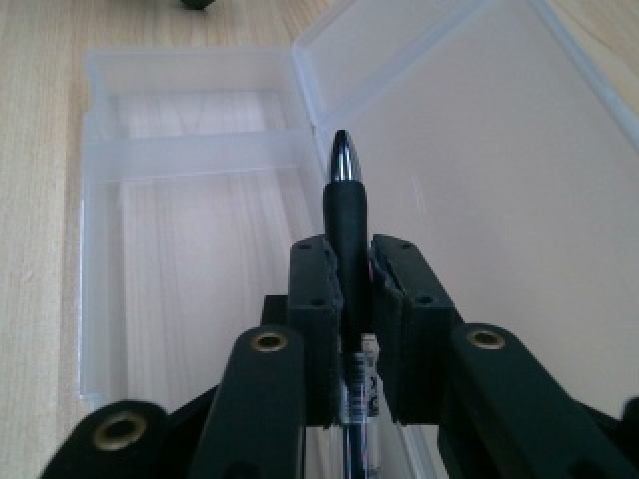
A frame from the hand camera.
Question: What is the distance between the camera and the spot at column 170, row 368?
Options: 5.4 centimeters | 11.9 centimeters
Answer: 11.9 centimeters

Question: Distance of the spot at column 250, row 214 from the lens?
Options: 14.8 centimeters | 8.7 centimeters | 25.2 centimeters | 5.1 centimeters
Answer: 14.8 centimeters

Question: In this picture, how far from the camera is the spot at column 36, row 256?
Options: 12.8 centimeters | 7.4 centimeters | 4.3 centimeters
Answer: 12.8 centimeters

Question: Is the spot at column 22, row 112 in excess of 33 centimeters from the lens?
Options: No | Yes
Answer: No

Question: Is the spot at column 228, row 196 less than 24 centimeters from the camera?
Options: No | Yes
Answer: Yes

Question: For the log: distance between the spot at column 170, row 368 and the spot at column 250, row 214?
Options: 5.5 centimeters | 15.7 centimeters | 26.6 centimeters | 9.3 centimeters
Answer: 5.5 centimeters

